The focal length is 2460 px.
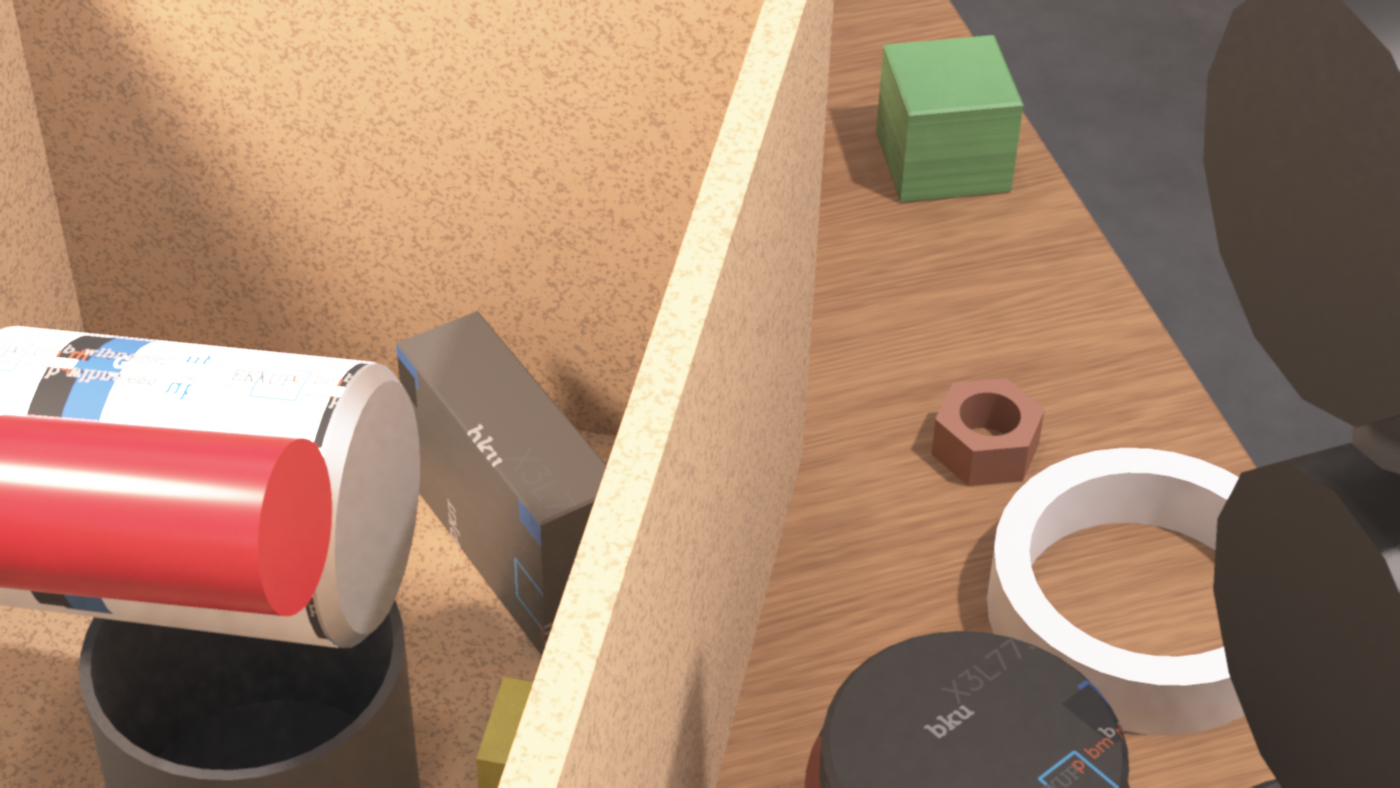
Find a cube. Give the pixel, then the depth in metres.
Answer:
(948,118), 0.892 metres

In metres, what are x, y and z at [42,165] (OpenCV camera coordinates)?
(-0.211, -0.073, 0.789)

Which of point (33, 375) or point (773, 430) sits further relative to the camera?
point (773, 430)

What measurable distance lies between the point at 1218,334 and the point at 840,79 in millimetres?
1120

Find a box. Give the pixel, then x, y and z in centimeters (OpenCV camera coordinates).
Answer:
(500, 466), at (-5.9, 2.1, 72.7)

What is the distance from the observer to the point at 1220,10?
2.347 metres

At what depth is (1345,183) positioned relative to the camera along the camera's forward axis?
1.587 feet

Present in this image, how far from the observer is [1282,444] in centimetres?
193.6

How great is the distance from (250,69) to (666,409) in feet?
0.900

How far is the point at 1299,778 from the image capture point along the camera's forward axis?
1.845 ft

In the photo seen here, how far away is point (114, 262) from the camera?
818 millimetres

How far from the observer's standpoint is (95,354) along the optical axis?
2.077 ft

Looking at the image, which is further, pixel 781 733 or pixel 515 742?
pixel 781 733

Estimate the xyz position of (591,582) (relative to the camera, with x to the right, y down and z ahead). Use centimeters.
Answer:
(-2.2, 3.8, 49.2)

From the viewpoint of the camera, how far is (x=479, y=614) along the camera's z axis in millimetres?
768

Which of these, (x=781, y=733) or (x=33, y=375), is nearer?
(x=33, y=375)

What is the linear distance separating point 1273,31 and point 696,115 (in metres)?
0.254

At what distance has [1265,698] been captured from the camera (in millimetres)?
570

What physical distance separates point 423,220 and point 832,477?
0.160 m
